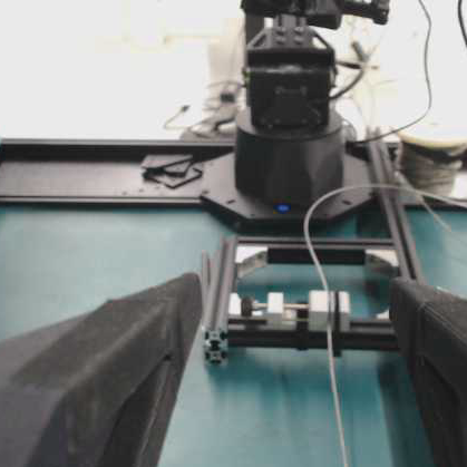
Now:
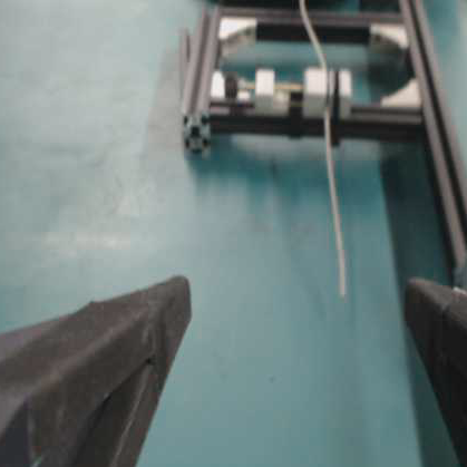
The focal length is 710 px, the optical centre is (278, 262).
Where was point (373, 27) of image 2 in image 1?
[368, 250]
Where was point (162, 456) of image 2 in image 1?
out of view
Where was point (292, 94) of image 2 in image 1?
[299, 311]
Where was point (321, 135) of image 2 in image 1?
[325, 347]
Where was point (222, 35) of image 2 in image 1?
[238, 259]
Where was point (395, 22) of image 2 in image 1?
[386, 246]
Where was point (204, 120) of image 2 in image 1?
[223, 336]
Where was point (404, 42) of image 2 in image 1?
[395, 262]
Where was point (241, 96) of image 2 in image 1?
[255, 314]
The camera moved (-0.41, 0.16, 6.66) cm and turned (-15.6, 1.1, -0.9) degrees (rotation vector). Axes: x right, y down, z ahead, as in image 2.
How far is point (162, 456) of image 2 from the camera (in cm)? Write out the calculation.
Match in image 1: out of view, so can't triangulate
Estimated depth ≈ 34.7 cm
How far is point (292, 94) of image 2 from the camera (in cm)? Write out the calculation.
Match in image 1: (299, 311)
Lens distortion: small
Corrected for the turn = (299, 311) rotated by (15.6, -1.1, 0.9) degrees = (286, 116)
Parallax in y = 116 − 94 = 22 px
Pixels from centre = 116 − 262 = -146 px
Depth = (focal length × move down − pixels from centre × move ahead) / parallax = (710 × 0.16 − (-146) × 6.66) / 22 = (113.6 − (-972.36)) / 22 = 1085.96 / 22 = 49.4 cm
